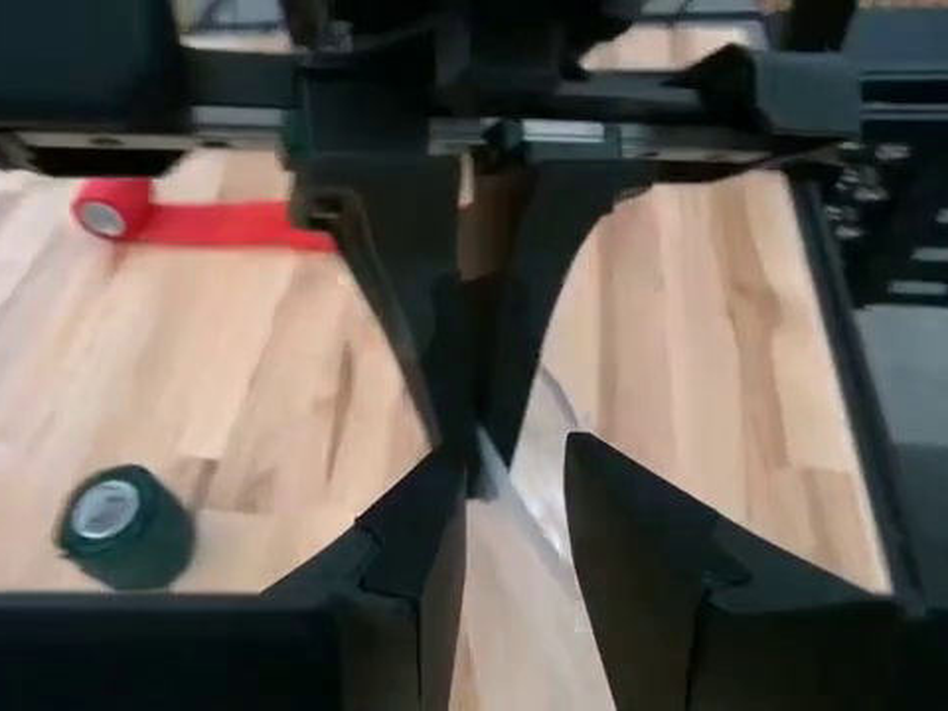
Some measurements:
**how far is the dark green roll at (125, 524) in front of gripper along the direction its pointing
A. 10.8cm B. 16.4cm C. 7.1cm D. 25.0cm**
B.

**Where does the dark green roll at (125, 524) sit laterally compared with the fingertips?
A. 16.9cm to the left B. 16.9cm to the right**
A.

**My hand camera: how far up or down to the dark green roll at (125, 524) from my aim?
A. 12.3cm up B. 12.3cm down**
B.

